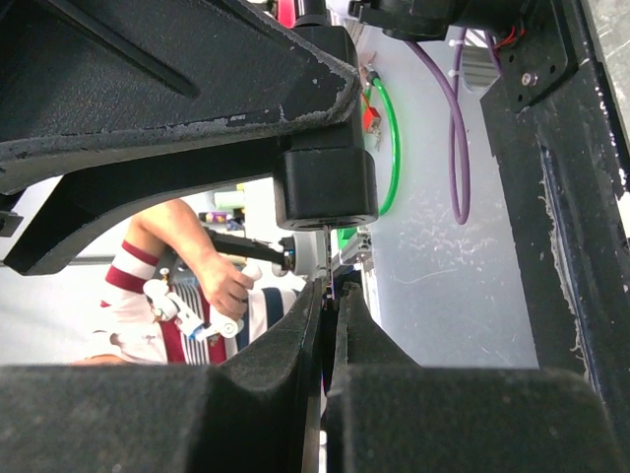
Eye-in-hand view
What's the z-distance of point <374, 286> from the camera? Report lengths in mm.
755 mm
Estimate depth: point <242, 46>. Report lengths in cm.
9.7 cm
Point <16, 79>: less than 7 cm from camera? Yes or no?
no
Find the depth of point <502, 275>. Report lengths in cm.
39.0 cm
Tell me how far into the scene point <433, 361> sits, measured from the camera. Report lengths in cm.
53.1 cm
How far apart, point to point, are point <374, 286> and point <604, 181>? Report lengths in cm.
50.1 cm
